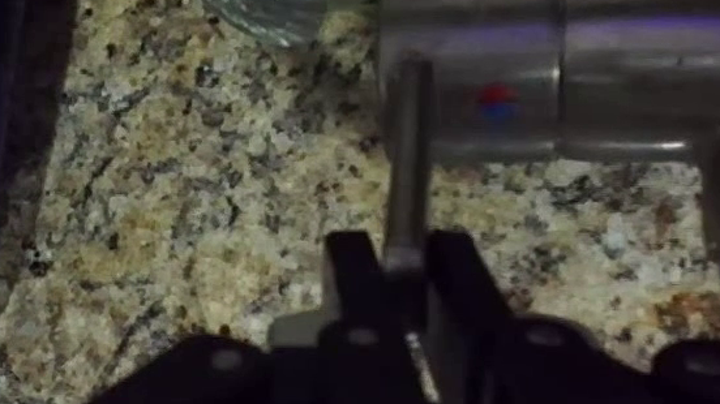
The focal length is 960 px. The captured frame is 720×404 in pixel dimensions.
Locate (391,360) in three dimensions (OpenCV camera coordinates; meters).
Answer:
(0.004, 0.020, 0.123)

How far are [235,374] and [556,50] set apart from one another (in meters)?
0.12

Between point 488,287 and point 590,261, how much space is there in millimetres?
125

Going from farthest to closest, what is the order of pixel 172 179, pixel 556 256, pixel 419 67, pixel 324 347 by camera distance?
pixel 172 179, pixel 556 256, pixel 419 67, pixel 324 347

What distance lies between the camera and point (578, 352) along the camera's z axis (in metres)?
0.13

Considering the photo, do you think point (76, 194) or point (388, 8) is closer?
point (388, 8)

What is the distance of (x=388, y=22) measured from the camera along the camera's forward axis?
0.22m

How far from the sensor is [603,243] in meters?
0.27

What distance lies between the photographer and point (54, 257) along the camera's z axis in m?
0.30

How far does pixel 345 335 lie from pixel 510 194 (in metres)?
0.15

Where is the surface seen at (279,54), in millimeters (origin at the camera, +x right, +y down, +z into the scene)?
(-26, -47, 303)

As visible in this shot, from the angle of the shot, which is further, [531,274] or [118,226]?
[118,226]

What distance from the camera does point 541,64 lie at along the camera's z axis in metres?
0.21

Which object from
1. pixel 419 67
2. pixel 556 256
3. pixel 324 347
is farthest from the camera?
pixel 556 256

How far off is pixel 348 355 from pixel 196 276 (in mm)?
174

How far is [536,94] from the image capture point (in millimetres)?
213

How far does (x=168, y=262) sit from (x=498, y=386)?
181 mm

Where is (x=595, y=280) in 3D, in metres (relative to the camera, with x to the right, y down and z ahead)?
(0.062, 0.021, 0.267)

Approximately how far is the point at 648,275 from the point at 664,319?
12 mm

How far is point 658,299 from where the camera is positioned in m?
0.26

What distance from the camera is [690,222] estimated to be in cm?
26.5

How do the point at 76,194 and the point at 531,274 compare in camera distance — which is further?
the point at 76,194

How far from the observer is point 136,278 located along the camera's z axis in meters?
0.30
